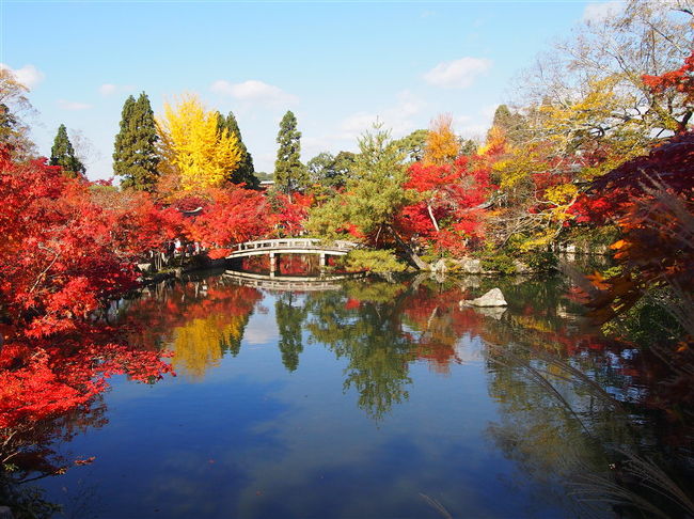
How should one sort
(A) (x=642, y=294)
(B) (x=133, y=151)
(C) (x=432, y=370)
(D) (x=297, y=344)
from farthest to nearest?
1. (B) (x=133, y=151)
2. (D) (x=297, y=344)
3. (C) (x=432, y=370)
4. (A) (x=642, y=294)

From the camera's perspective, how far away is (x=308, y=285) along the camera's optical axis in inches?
979

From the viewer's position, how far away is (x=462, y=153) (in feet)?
151

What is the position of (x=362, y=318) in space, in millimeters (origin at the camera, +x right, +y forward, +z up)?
(533, 17406, -2039)

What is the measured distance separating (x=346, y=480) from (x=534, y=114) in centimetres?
1324

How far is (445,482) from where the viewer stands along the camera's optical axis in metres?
6.98

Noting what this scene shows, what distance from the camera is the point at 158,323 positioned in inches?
651

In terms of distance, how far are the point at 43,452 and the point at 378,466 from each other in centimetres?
494

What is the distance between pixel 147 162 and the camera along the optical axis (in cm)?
3064

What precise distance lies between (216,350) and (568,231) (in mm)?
14776

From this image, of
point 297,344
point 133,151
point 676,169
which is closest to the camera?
point 676,169

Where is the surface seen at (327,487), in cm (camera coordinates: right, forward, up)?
(-27, 692, -312)

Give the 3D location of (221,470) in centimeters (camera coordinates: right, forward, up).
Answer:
(-182, 735, -306)

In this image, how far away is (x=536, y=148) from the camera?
644 inches

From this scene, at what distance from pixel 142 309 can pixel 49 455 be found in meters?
11.4

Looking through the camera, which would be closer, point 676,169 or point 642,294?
point 642,294

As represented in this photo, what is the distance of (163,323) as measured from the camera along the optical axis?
16594 millimetres

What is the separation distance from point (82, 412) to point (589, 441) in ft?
28.5

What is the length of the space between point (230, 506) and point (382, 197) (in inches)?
717

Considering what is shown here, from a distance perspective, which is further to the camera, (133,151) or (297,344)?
(133,151)

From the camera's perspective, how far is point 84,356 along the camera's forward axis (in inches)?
409

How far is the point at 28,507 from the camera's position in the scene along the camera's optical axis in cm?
606
